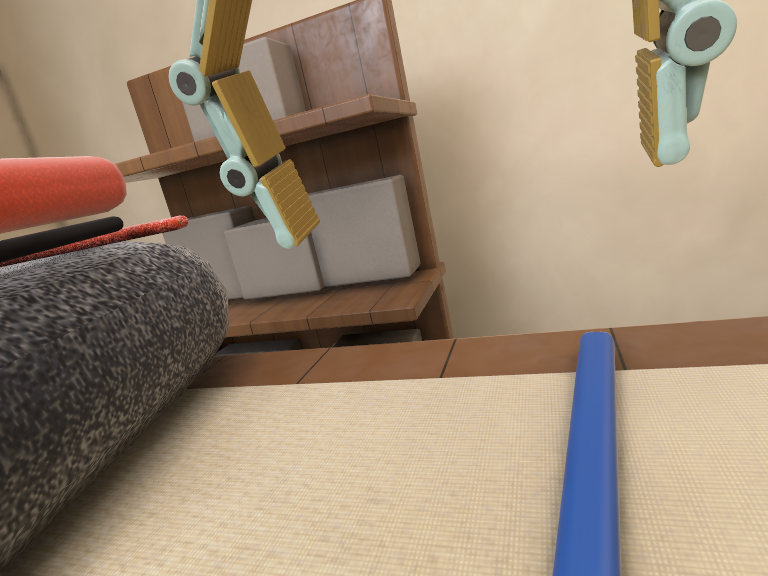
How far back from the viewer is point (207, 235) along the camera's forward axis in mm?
1158

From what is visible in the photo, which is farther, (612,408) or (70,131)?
(70,131)

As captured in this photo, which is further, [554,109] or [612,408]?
[554,109]

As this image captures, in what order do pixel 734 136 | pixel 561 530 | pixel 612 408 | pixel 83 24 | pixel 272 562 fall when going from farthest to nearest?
pixel 83 24, pixel 734 136, pixel 612 408, pixel 272 562, pixel 561 530

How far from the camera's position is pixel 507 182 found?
57.47 inches

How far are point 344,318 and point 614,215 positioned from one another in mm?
943

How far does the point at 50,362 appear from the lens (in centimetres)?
28.0

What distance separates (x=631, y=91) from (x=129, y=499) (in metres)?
1.465

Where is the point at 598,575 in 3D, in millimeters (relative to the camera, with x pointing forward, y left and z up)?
(176, -81, -108)

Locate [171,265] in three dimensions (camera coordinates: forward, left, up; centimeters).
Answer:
(43.9, 20.0, 2.1)

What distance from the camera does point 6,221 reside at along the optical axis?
28.0 cm

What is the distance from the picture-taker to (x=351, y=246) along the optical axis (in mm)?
1056

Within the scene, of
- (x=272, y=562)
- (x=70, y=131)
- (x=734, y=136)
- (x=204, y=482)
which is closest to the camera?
(x=272, y=562)

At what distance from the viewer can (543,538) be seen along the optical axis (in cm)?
21.2

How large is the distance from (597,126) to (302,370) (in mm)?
1238

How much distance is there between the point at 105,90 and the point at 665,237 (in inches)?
80.11

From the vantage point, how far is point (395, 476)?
274 millimetres

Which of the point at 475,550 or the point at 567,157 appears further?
the point at 567,157

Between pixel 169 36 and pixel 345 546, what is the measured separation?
188.5 centimetres

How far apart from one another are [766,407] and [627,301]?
132.2 centimetres

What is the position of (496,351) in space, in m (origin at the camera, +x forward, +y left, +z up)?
(0.419, -0.101, -0.057)

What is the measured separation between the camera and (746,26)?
1.172 m

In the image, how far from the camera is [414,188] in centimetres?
106.7
